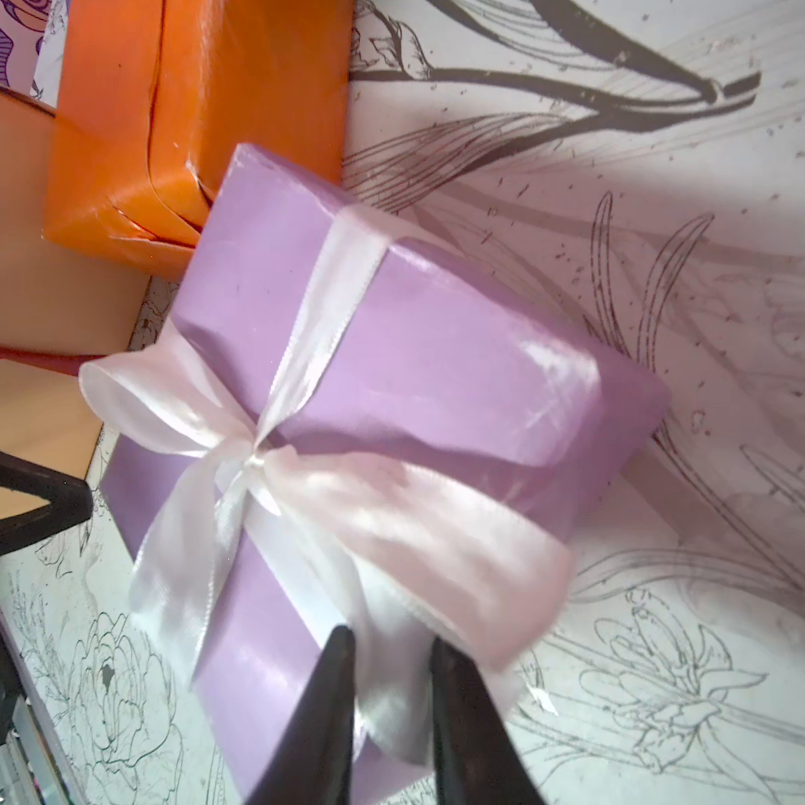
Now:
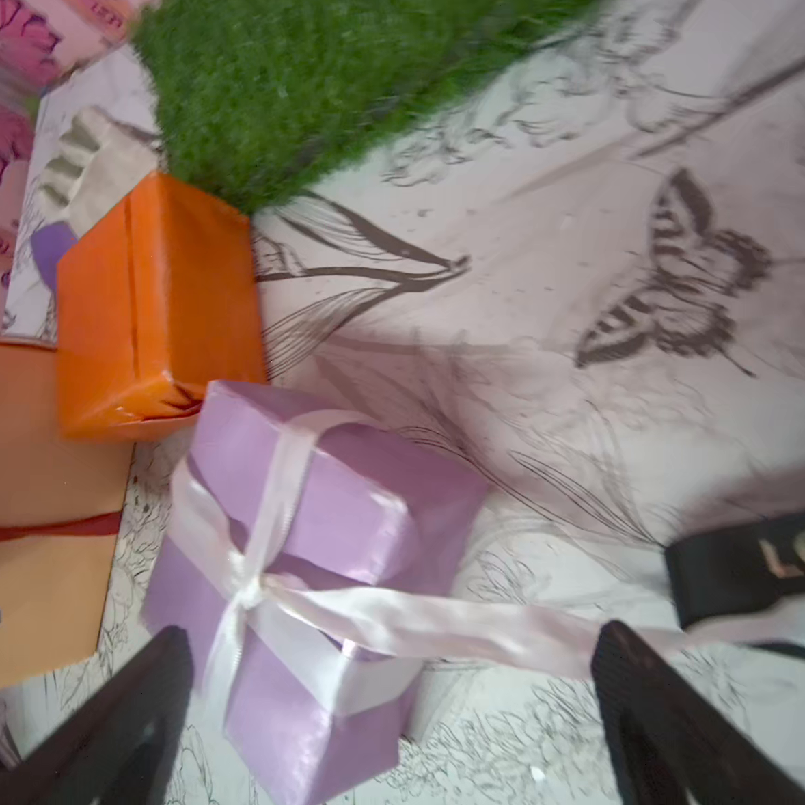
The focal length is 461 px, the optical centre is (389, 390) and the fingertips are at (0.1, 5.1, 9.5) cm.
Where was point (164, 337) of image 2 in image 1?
[196, 107]
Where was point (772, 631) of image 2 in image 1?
out of view
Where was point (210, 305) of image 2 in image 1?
[277, 83]
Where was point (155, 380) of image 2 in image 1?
[174, 177]
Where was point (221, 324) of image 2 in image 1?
[288, 121]
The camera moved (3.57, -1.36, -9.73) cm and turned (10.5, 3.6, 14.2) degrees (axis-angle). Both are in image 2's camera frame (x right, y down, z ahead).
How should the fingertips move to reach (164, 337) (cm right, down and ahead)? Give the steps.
In image 1: (196, 107)
Lens distortion: small, but non-square pixels can throw off triangulation
Estimated depth ~ 26.7 cm
Right of the camera ~ -13.1 cm
Down from the camera ~ -2.8 cm
Offset = (right, down, depth) - fingertips = (-13.1, -2.8, 26.7) - (0.1, 5.1, 9.5) = (-13.2, -7.9, 17.2) cm
Between the fingers? no
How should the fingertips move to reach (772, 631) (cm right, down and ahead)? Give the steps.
In image 1: out of view, so can't triangulate
Estimated depth ~ 15.9 cm
Right of the camera ~ 13.2 cm
Down from the camera ~ 7.8 cm
Offset = (right, down, depth) - fingertips = (13.2, 7.8, 15.9) - (0.1, 5.1, 9.5) = (13.1, 2.7, 6.4) cm
Between the fingers? no
